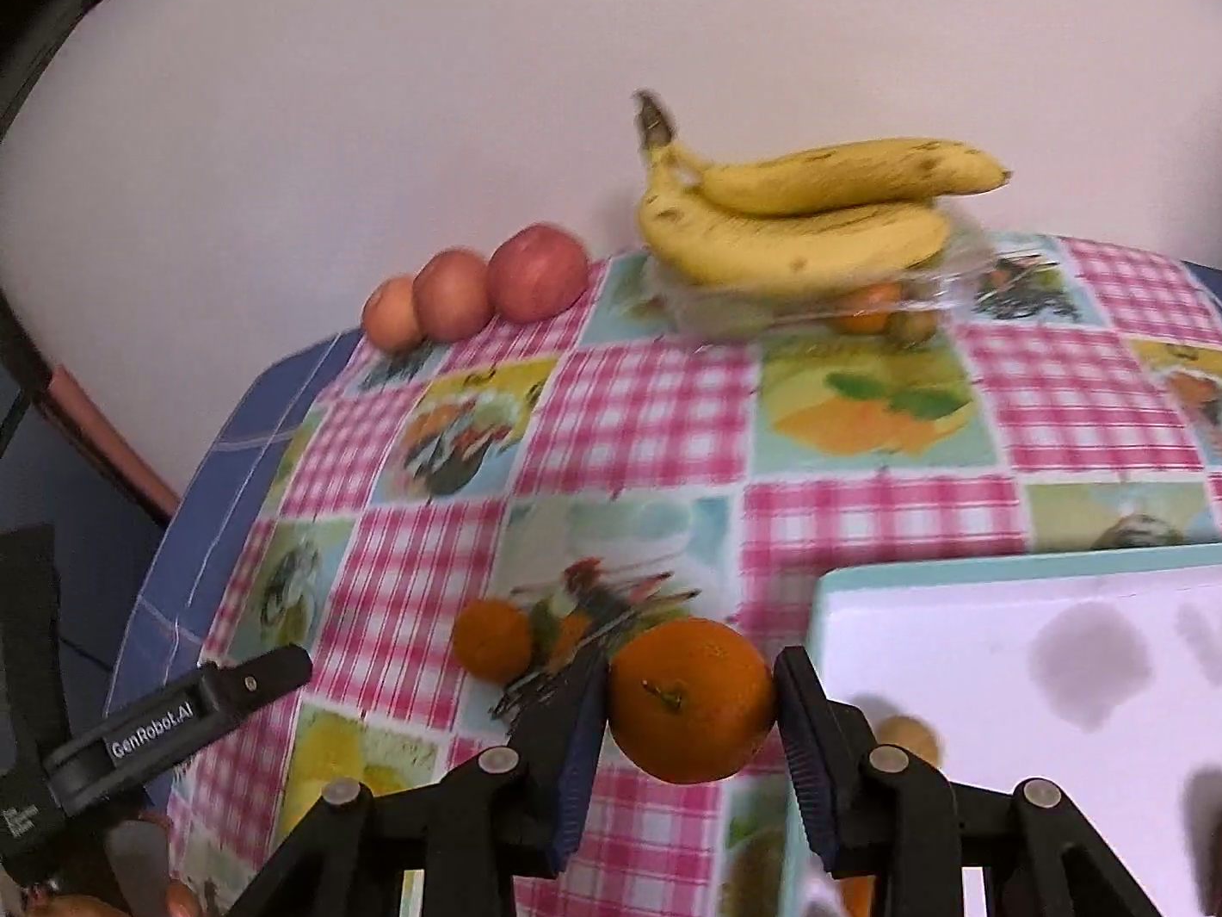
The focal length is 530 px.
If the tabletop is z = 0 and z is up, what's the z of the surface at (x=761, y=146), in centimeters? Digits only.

6.1

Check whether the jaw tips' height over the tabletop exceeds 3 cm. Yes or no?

yes

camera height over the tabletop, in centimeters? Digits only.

19.1

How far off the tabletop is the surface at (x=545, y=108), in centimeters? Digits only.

13.0

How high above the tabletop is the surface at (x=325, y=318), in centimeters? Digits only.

2.2

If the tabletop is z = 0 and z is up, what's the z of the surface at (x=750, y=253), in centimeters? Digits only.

5.8

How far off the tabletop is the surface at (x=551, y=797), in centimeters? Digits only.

12.0

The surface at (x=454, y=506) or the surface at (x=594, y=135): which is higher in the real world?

surface at (x=594, y=135)

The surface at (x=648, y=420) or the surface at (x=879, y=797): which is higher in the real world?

surface at (x=879, y=797)

